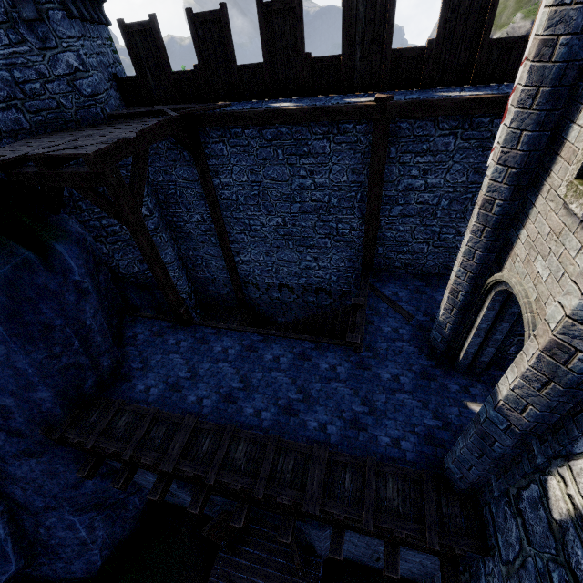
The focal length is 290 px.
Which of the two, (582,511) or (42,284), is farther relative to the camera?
(42,284)

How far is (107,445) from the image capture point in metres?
6.41

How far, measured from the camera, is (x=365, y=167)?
7832 millimetres

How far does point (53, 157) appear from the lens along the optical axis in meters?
6.01

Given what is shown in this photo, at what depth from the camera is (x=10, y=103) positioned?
6.75 m

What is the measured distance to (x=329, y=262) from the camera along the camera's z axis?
33.7 ft

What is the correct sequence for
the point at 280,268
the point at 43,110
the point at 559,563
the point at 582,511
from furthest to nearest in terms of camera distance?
1. the point at 280,268
2. the point at 43,110
3. the point at 559,563
4. the point at 582,511

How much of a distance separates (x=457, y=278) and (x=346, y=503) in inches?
187

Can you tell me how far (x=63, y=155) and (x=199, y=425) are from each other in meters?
6.13

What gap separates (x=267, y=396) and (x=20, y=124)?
29.0ft

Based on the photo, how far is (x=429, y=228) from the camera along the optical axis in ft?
28.0

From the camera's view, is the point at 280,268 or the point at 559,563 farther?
the point at 280,268

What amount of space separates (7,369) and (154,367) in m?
2.97

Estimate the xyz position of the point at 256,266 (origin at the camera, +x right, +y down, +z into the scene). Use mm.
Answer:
(-1354, -967, 11258)

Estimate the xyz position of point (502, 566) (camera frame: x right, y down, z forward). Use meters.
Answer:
(3.05, 3.97, 4.21)

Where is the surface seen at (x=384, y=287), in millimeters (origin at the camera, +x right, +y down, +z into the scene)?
(2995, -132, 9352)

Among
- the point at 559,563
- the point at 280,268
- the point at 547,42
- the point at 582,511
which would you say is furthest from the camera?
the point at 280,268

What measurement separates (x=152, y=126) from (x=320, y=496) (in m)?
8.54

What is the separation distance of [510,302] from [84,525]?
12428 mm

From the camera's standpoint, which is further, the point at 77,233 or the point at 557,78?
the point at 77,233

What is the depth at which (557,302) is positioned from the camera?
2645 millimetres

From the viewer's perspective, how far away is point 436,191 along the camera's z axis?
780cm

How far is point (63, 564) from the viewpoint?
8.87 metres
